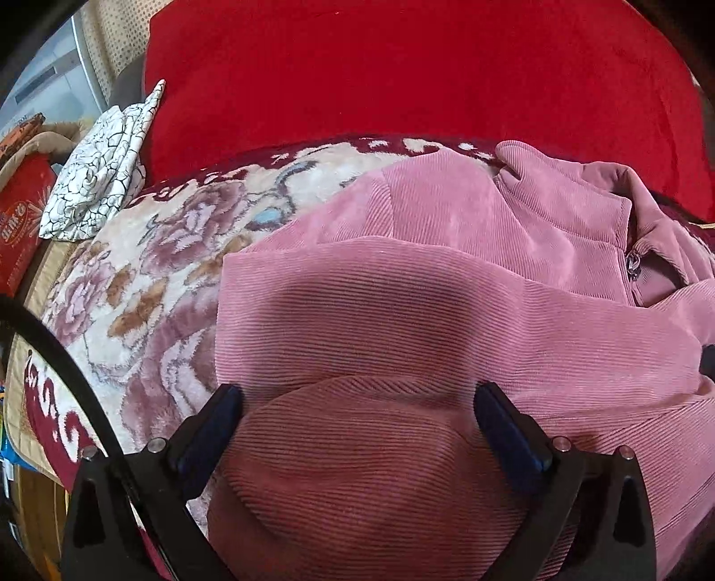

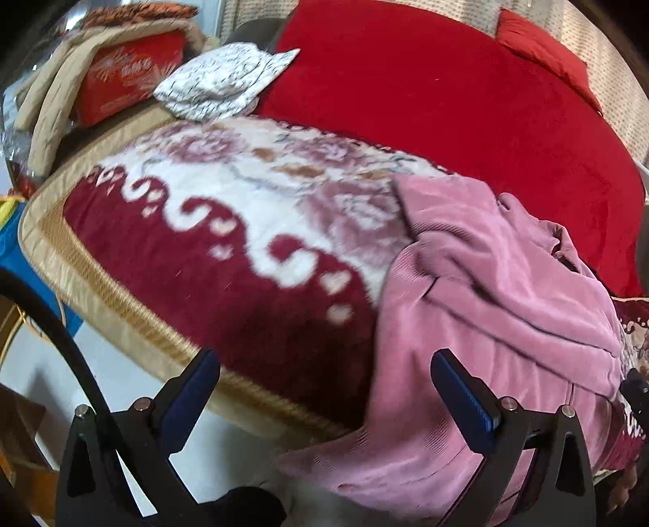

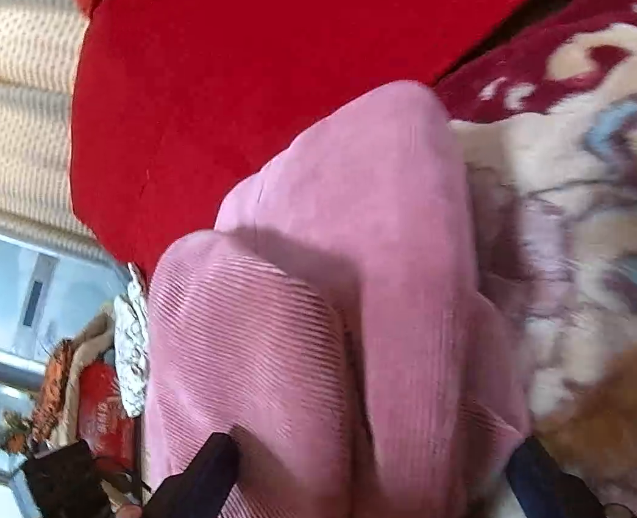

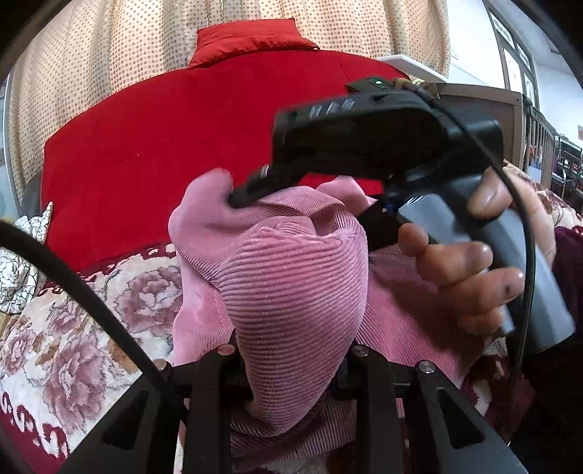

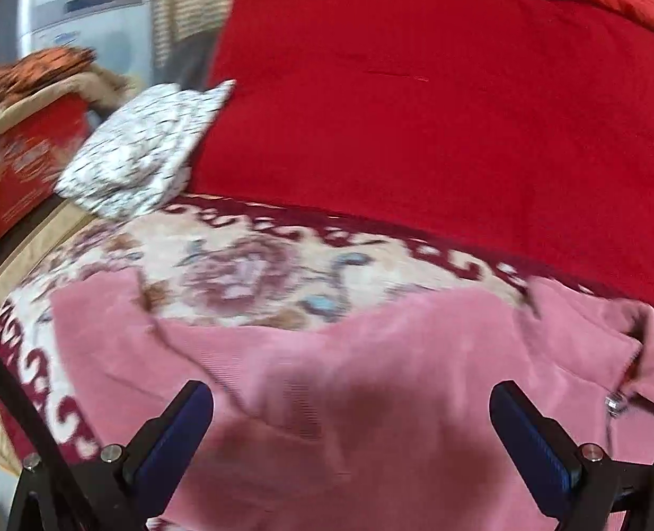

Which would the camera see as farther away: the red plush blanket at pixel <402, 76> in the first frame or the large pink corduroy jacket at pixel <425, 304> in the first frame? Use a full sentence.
When the red plush blanket at pixel <402, 76> in the first frame and the large pink corduroy jacket at pixel <425, 304> in the first frame are compared by camera distance, the farther is the red plush blanket.
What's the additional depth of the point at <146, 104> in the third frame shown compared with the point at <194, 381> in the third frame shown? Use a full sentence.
The range offset of the point at <146, 104> in the third frame shown beyond the point at <194, 381> in the third frame shown is 0.371 m.
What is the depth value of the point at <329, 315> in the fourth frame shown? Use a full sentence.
The camera is separated from the point at <329, 315> in the fourth frame shown by 0.067 m.
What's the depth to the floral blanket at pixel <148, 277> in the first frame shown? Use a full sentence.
The floral blanket at pixel <148, 277> in the first frame shown lies at roughly 0.191 m from the camera.
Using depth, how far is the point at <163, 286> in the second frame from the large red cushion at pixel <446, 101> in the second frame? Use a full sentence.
Going straight from the point at <163, 286> in the second frame to the large red cushion at pixel <446, 101> in the second frame covers 0.613 m.
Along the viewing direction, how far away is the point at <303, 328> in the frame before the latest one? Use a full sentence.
Judging by eye, the point at <303, 328> in the frame before the latest one is 0.064 m from the camera.
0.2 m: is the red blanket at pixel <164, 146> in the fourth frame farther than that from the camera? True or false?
True
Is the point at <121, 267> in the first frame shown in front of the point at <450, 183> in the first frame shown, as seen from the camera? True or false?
False
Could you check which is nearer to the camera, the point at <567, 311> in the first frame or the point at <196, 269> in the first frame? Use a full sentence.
Of the point at <567, 311> in the first frame and the point at <196, 269> in the first frame, the camera is closer to the point at <567, 311> in the first frame.
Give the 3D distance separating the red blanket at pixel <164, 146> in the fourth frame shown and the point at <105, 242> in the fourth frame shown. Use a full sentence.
Between the red blanket at pixel <164, 146> in the fourth frame shown and the point at <105, 242> in the fourth frame shown, the distance is 0.270 m.
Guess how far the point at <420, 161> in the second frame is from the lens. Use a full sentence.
The point at <420, 161> in the second frame has a depth from the camera of 0.346 m.
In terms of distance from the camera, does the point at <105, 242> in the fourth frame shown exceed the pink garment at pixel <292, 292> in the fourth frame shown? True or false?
True
